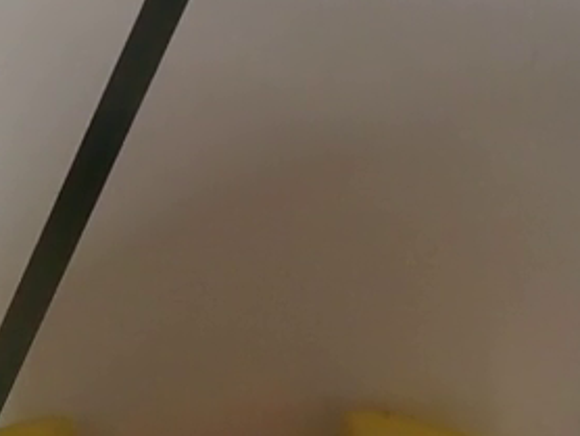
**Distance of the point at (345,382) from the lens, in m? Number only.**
0.094

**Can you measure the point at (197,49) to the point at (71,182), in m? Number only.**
0.019

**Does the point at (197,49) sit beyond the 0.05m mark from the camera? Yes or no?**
Yes

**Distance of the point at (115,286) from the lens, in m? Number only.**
0.088

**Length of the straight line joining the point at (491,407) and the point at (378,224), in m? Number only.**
0.026

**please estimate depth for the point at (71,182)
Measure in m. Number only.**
0.084

